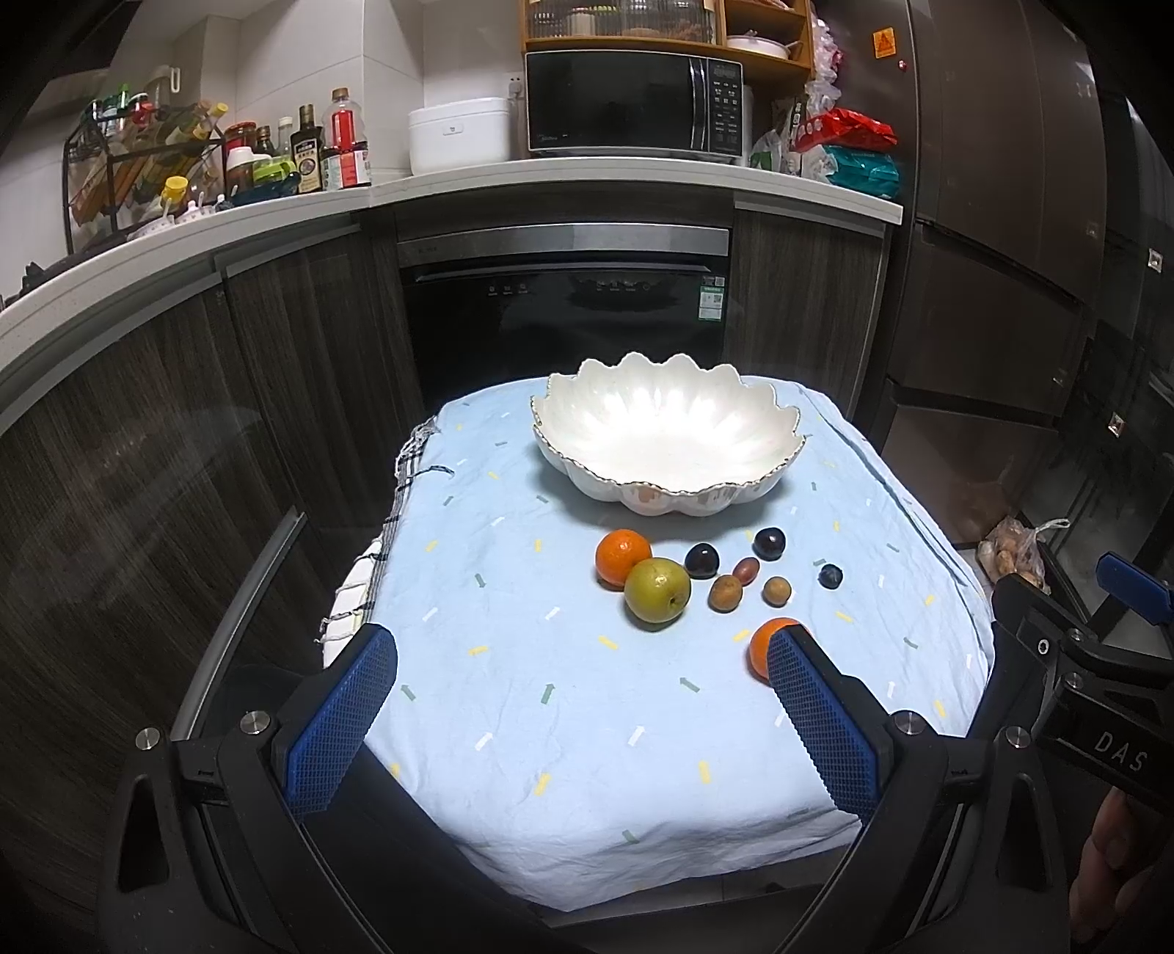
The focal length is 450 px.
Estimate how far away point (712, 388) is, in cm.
53.4
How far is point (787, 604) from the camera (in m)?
0.33
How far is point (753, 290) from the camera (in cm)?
70.2
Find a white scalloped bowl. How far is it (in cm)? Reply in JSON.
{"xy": [674, 435], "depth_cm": 51.4}
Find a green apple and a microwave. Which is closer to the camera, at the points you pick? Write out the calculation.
Green apple: at (658, 588), depth ~ 30.0 cm
Microwave: at (637, 124), depth ~ 65.3 cm
Depths: 30.0 < 65.3
Closer: green apple
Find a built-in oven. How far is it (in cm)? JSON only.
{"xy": [515, 303], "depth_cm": 73.9}
